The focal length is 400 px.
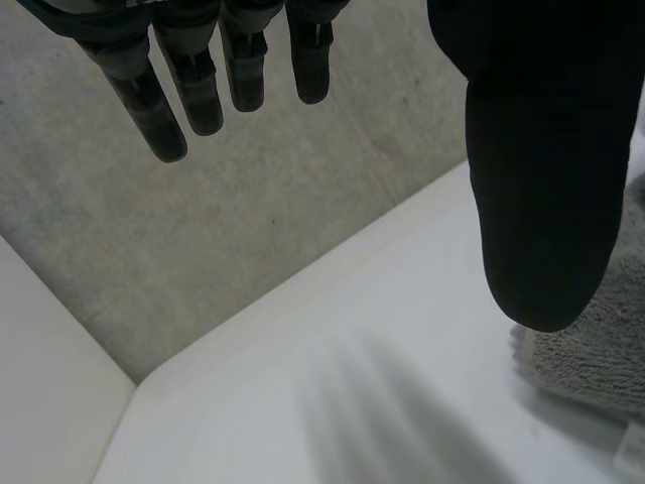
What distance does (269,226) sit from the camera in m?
0.686

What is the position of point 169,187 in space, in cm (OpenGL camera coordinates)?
(-25.0, 9.5, -64.2)

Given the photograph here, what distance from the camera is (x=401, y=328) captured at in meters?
0.377

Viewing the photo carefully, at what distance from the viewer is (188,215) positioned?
657mm

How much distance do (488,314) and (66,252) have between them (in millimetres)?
630

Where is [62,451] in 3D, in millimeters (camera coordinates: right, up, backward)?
(-301, -238, -454)

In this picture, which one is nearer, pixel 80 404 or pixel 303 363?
pixel 303 363

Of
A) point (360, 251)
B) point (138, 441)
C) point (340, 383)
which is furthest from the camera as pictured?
point (360, 251)

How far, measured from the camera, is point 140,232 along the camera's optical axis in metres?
0.647

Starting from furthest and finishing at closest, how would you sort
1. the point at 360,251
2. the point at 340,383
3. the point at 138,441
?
the point at 360,251
the point at 138,441
the point at 340,383

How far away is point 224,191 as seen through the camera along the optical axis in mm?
660

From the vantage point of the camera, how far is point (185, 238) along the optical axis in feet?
2.174

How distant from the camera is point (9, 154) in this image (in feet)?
1.929

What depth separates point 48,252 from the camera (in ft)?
2.051

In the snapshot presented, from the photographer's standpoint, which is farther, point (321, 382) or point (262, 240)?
point (262, 240)

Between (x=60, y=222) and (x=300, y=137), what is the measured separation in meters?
0.407

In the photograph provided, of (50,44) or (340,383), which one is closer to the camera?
(340,383)

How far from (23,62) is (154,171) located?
23.0 centimetres

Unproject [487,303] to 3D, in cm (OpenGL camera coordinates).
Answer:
(13.9, -4.9, -33.4)

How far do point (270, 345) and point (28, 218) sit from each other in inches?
17.23

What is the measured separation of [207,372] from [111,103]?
16.96 inches

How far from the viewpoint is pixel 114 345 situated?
26.56 inches

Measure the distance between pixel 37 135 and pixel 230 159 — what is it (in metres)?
0.285
